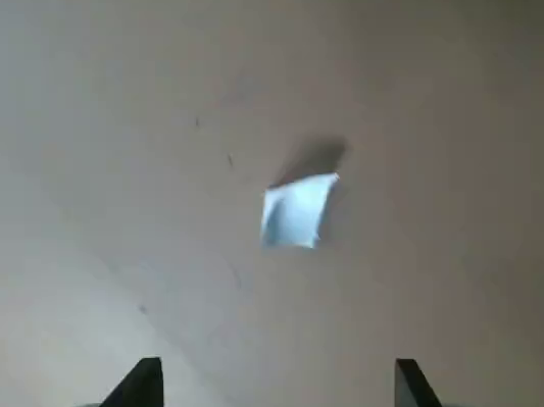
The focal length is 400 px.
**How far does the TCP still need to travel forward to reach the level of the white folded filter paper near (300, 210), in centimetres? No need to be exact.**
16 cm.

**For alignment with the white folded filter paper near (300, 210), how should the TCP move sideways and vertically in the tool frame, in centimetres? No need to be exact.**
Right 1 cm; up 5 cm.

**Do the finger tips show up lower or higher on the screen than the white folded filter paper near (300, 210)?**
Lower.

